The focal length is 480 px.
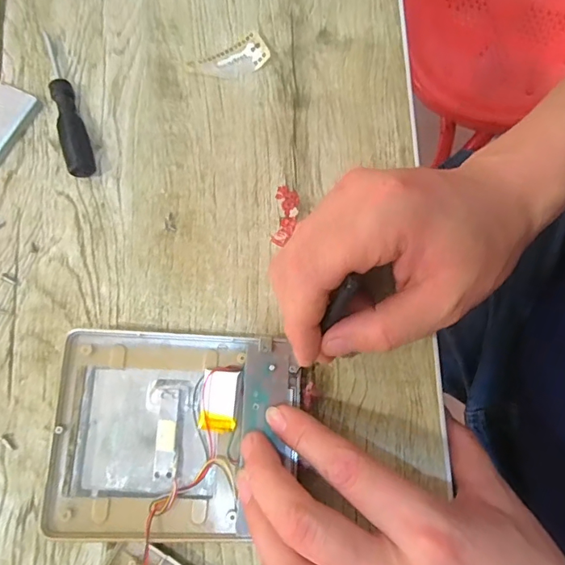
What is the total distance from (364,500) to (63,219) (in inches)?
9.09

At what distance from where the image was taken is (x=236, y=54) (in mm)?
317

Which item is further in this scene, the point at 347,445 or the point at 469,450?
the point at 469,450

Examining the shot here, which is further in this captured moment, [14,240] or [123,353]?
[14,240]

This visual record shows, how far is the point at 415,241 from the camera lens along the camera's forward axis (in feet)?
0.648

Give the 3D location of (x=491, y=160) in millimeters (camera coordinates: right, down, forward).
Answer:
(110, -64, 248)

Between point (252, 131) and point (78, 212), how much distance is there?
116 millimetres

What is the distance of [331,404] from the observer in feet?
0.859

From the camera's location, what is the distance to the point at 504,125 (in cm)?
64.6

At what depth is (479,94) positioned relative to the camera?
0.658 metres

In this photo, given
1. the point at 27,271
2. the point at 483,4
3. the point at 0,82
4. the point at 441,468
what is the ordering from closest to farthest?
the point at 441,468 → the point at 27,271 → the point at 0,82 → the point at 483,4

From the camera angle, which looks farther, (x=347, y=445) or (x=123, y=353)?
(x=123, y=353)

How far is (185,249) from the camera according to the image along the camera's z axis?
0.287m

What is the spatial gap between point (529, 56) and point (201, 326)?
0.660 meters

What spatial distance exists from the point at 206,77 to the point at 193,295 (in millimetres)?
141

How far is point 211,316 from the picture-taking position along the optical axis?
276 millimetres

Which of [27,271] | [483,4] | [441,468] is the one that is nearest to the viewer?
[441,468]

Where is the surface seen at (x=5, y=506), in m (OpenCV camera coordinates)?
(-0.147, 0.119, 0.255)

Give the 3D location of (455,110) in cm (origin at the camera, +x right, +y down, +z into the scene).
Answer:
(23.8, -23.6, 65.7)

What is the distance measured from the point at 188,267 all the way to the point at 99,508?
5.34 inches

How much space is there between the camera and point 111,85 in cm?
31.4

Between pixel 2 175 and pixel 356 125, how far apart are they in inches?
8.62

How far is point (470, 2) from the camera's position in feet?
2.253
